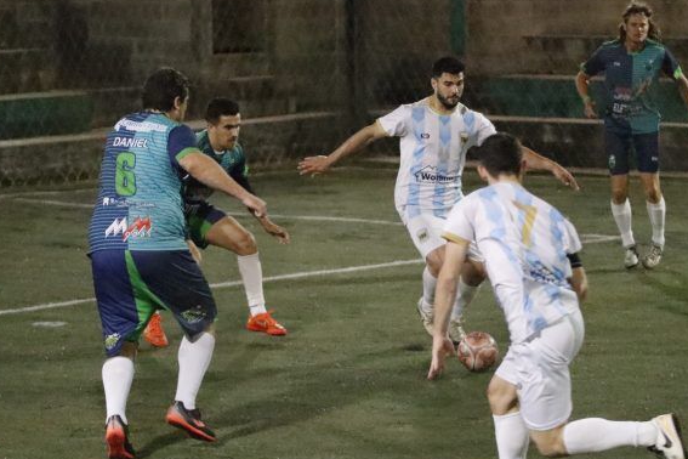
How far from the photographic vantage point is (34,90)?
4266 cm

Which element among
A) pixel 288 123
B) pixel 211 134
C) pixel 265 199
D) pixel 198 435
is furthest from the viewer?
pixel 288 123

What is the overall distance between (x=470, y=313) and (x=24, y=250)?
22.9ft

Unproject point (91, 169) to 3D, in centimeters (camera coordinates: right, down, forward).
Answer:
(-291, -69, 4007)

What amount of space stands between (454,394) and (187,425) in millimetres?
2605

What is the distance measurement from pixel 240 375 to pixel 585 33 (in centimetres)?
2483

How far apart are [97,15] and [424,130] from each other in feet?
71.0

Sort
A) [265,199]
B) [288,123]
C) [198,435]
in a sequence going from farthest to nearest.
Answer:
[288,123] → [265,199] → [198,435]

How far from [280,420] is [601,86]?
24.4 meters

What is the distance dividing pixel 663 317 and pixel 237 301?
338 cm

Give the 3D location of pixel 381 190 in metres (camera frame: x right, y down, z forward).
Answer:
(0.42, -0.44, 38.59)

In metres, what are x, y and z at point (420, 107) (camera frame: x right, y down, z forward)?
(0.50, -0.80, 22.64)

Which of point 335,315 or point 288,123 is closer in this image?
point 335,315

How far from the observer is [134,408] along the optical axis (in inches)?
743

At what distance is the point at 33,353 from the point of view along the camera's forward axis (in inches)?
855

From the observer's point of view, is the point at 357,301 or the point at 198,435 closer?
the point at 198,435

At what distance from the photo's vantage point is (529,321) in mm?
14194

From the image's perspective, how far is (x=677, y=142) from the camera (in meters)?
40.4

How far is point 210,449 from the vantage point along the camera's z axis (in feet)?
55.9

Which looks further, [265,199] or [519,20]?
[519,20]

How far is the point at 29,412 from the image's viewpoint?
1874 cm

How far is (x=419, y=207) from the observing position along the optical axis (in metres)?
22.3

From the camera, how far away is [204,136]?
22.5 metres
